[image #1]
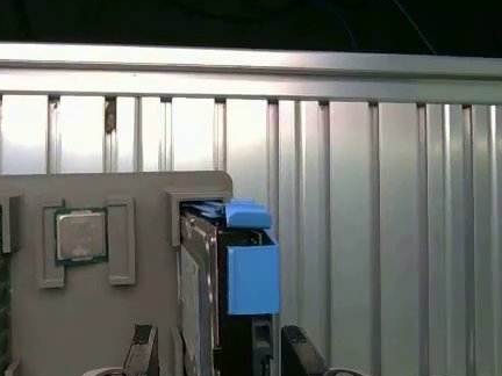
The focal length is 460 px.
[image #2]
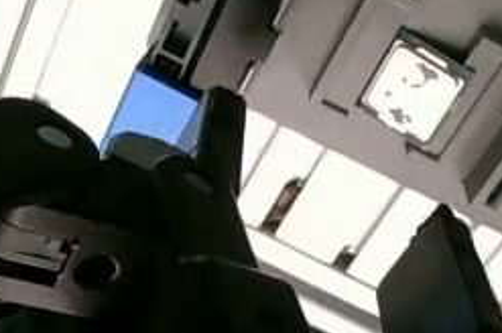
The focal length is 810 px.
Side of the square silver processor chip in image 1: left.
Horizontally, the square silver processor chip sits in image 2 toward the right.
